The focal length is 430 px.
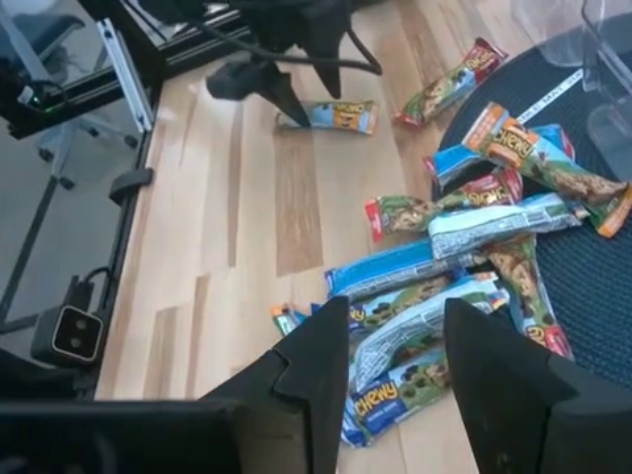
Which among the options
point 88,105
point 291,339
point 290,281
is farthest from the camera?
point 88,105

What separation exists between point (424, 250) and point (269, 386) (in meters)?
0.28

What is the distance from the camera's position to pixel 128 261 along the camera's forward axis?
1.606ft

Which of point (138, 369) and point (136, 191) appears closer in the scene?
point (138, 369)

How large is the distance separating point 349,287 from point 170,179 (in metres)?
0.30

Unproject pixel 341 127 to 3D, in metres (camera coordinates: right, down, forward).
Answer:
(0.029, -0.118, 0.461)

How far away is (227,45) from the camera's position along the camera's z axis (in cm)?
64.6

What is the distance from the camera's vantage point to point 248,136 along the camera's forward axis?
529mm

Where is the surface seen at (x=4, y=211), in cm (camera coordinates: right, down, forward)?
(-164.7, -13.6, 242.3)

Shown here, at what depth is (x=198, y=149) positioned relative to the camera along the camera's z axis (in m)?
0.55

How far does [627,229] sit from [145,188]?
51.1 centimetres

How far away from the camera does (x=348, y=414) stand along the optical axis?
29.3cm

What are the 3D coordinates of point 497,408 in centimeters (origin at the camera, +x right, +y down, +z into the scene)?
(3.2, 3.0, 7.2)

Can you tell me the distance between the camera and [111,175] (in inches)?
86.86

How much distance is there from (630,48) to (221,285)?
44.5 centimetres

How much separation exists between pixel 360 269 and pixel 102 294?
285 mm

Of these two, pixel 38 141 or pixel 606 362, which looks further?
pixel 38 141

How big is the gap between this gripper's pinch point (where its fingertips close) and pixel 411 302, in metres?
0.21

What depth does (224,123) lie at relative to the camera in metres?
0.56

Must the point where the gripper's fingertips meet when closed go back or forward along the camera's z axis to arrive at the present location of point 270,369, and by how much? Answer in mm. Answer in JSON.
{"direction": "back", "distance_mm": 39}

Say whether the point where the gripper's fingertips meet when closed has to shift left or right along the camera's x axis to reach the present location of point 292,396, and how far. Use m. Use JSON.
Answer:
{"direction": "left", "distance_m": 0.024}

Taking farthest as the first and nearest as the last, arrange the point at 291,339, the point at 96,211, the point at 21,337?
the point at 96,211 > the point at 21,337 > the point at 291,339

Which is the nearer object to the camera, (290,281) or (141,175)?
(290,281)

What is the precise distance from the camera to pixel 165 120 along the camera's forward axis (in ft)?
2.04

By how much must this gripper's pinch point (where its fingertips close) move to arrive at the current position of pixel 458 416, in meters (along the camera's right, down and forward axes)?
(0.075, 0.101, 0.169)

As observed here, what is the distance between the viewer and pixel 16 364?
0.40 m

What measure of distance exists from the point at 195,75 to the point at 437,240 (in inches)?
19.79
